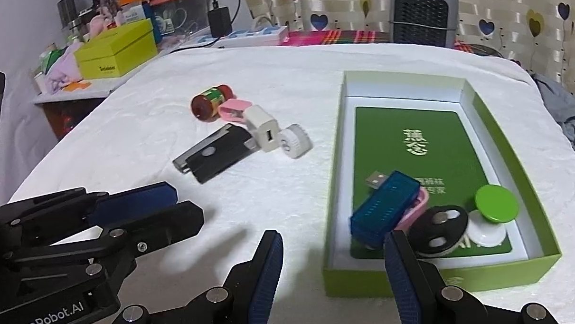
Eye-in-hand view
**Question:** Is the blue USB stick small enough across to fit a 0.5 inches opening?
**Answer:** nope

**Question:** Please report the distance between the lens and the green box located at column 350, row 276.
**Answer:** 5.6 inches

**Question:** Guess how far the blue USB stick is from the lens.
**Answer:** 6.7 inches

